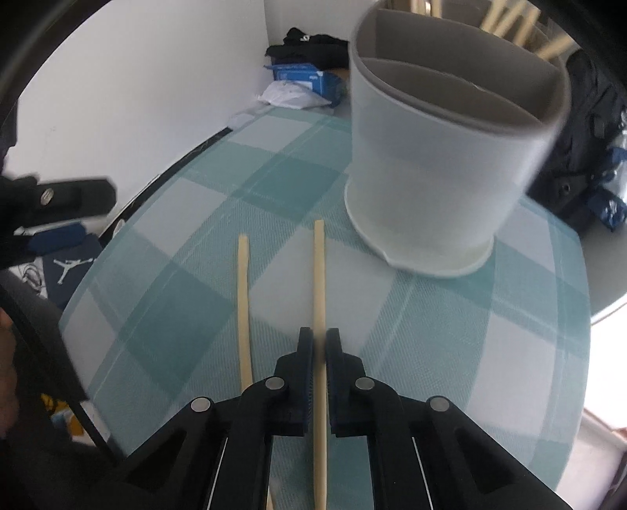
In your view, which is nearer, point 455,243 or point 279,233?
point 455,243

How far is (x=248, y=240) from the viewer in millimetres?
147

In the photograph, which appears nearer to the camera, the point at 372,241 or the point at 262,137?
the point at 372,241

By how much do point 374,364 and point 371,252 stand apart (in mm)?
64

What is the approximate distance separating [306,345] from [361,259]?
59mm

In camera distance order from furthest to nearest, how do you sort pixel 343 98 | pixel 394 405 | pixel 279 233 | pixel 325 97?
pixel 343 98, pixel 325 97, pixel 279 233, pixel 394 405

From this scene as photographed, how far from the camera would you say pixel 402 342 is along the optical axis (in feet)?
0.357

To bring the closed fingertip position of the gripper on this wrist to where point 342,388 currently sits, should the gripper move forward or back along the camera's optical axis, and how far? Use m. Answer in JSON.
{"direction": "back", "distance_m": 0.055}

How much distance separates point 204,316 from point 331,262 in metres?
0.077

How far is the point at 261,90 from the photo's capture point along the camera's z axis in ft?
3.031

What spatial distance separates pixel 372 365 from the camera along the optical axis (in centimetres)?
10.7

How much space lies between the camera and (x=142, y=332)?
11.3 centimetres

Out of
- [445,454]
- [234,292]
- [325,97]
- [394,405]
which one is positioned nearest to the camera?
[445,454]

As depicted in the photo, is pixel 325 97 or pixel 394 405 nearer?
pixel 394 405

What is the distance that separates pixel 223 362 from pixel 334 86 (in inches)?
51.66

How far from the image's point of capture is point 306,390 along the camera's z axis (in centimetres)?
7.4

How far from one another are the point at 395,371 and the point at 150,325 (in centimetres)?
13.8

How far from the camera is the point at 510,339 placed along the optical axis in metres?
0.109

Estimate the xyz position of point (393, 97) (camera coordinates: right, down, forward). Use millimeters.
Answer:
(28, -67, 72)

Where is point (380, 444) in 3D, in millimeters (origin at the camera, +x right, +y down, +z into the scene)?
(15, 42, 47)

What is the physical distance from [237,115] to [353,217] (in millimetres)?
1067

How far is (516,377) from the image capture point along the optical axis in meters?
0.097

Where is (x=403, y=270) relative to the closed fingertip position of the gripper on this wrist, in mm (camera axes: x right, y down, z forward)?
(45, -38, 1)

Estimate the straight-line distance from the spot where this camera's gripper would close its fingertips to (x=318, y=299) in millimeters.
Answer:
24

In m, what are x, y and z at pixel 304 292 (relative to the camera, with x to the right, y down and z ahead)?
(-0.008, 0.010, 0.127)

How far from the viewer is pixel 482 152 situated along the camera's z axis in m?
0.064

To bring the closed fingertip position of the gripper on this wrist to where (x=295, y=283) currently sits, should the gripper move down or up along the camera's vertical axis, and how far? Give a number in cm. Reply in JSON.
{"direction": "up", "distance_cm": 3.0}
